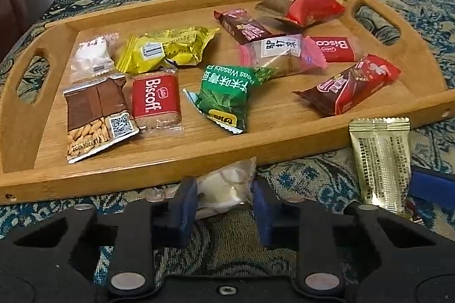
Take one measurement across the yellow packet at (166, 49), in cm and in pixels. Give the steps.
Physical size ≈ 7.6 cm
Endpoints: (120, 56), (207, 43)
Apparent size = sqrt((207 - 120)^2 + (56 - 43)^2) = 88 px
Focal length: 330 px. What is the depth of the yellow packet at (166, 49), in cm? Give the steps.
Distance = focal length * physical size / apparent size = 330 * 7.6 / 88 = 28.5 cm
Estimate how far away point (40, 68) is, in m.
0.30
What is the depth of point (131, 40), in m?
0.30
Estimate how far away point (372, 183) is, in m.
0.17
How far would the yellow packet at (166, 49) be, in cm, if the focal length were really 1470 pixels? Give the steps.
Distance = focal length * physical size / apparent size = 1470 * 7.6 / 88 = 127.0 cm
